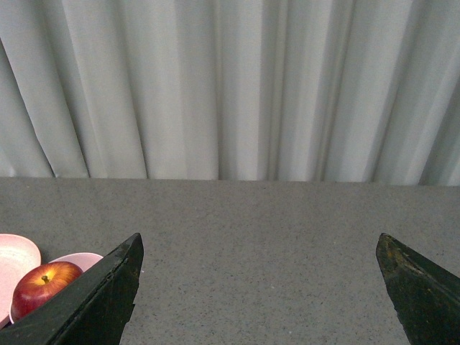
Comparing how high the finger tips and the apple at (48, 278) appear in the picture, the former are higher.
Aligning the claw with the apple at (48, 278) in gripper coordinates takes 22cm left and 20cm down.
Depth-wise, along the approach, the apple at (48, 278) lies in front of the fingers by 15cm.
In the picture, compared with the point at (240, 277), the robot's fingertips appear higher.
